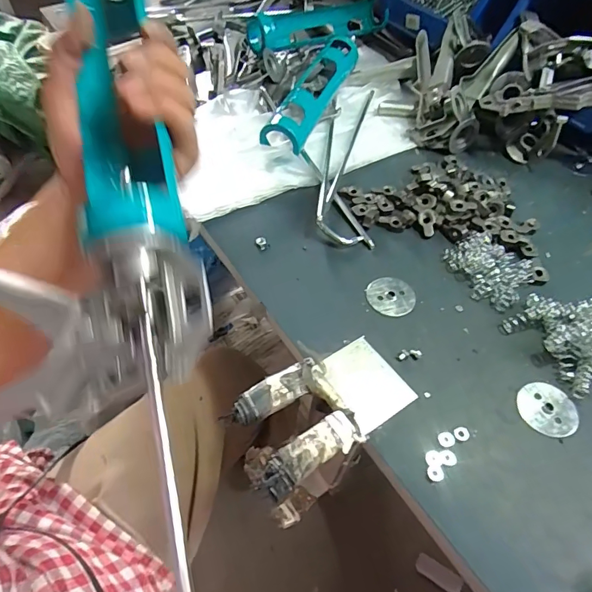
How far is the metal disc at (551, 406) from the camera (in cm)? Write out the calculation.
Endpoints: (517, 410), (577, 410)
Real size ≈ 4.9 cm
Size in pixels = 577 - 517 = 60 px
Focal length ≈ 430 px
Depth = focal length * real size / size in pixels = 430 * 4.9 / 60 = 35.1 cm
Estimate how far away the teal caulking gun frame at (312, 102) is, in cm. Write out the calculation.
Endpoints: (341, 37), (269, 144)
Real size ≈ 17.5 cm
Size in pixels = sqrt((341 - 269)^2 + (144 - 37)^2) = 129 px
Depth = focal length * real size / size in pixels = 430 * 17.5 / 129 = 58.3 cm
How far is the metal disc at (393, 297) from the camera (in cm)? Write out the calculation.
Endpoints: (365, 296), (416, 296)
Real size ≈ 5.0 cm
Size in pixels = 416 - 365 = 51 px
Depth = focal length * real size / size in pixels = 430 * 5.0 / 51 = 42.2 cm
